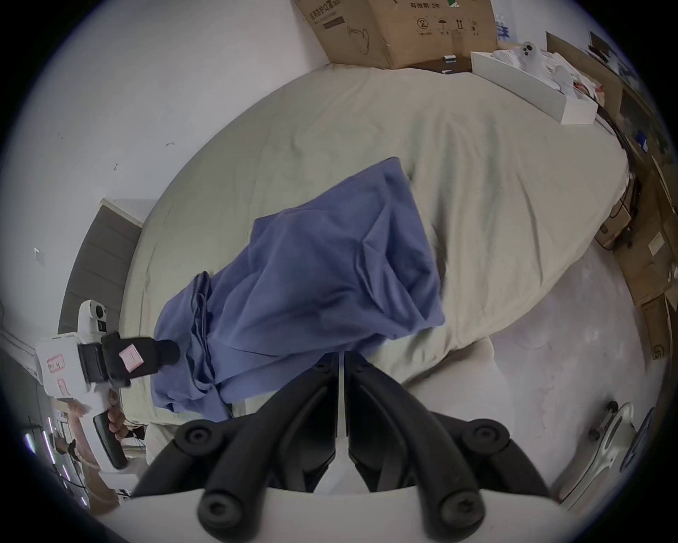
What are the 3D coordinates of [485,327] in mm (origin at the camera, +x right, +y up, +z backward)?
(116, -44, -127)

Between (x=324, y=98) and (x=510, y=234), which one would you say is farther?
(x=324, y=98)

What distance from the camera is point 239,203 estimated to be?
0.308 m

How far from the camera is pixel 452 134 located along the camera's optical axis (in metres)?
0.202

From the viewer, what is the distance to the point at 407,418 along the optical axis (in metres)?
0.053

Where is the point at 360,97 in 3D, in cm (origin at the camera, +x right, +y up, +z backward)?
(4.6, 37.3, -32.1)

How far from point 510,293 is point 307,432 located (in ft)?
0.560

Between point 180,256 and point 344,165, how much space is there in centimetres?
38.3

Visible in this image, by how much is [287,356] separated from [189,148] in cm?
120.9

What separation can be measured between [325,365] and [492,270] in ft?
0.489

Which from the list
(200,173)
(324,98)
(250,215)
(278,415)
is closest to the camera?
(278,415)

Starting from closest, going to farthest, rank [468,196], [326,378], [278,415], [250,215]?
[278,415], [326,378], [468,196], [250,215]

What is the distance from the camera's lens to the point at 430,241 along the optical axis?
164 millimetres

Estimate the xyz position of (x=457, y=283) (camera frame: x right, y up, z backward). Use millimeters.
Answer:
(96, -9, -145)

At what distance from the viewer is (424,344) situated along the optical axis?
13.9 centimetres

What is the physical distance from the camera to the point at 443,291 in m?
0.146

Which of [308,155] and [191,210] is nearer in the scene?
[308,155]

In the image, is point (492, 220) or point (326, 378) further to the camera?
point (492, 220)

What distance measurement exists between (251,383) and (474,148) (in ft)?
1.238

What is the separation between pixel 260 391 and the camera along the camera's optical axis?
0.173 metres

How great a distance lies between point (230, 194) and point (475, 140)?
42.2cm

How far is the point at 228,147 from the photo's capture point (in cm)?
50.1

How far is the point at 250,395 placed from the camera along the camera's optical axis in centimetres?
17.3
